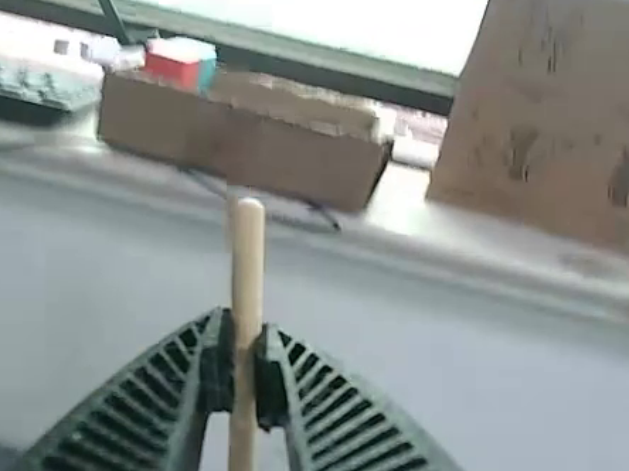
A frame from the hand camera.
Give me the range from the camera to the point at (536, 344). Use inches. 17.6
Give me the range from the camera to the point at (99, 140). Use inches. 15.5
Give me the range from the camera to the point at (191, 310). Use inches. 17.8
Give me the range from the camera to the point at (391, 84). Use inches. 24.2
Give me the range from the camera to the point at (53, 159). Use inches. 15.2
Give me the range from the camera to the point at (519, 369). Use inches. 17.9
